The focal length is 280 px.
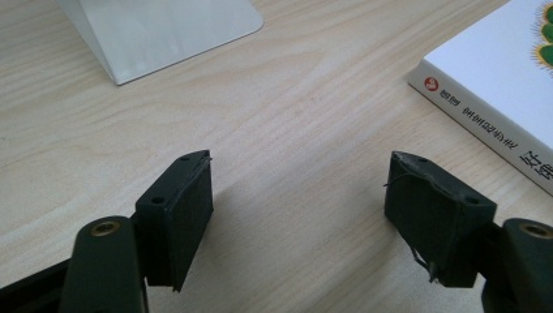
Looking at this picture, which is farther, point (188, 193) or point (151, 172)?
point (151, 172)

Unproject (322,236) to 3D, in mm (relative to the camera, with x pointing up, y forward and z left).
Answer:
(-28, 101, -16)

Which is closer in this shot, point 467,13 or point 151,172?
point 151,172

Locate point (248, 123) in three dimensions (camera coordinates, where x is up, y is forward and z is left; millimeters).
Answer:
(15, 124, 12)

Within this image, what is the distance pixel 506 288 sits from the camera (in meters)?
0.057

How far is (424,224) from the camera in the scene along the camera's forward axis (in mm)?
74

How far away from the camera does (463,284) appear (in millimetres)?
67

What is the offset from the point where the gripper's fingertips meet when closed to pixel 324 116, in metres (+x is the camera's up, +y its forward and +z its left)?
(0.025, 0.012, -0.011)

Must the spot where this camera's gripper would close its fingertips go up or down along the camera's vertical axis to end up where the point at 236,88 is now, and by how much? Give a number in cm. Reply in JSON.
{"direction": "up", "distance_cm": 4.0}

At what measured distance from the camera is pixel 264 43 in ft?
0.488

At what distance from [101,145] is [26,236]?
0.041 metres

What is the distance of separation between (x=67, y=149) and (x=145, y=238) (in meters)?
0.083

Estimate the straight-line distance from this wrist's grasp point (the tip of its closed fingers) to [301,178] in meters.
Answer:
0.002

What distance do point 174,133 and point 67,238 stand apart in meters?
0.054

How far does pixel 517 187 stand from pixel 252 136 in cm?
10.7

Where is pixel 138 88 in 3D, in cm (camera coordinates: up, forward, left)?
(3.3, 13.4, 6.5)

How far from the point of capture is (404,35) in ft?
0.498

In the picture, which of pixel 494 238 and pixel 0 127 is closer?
pixel 494 238

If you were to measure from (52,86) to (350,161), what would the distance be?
0.143 m

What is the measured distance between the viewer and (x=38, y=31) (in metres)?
0.154

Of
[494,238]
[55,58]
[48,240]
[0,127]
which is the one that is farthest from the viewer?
[55,58]

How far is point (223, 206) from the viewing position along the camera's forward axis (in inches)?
4.17

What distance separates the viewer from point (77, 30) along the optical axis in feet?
0.509

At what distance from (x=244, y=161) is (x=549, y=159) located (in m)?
0.113

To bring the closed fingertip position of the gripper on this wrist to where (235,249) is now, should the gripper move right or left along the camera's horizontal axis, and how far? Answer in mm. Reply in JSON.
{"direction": "left", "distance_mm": 24}

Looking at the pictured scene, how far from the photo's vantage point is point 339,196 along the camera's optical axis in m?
0.108

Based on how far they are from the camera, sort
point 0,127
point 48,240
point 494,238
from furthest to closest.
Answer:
point 0,127 > point 48,240 > point 494,238
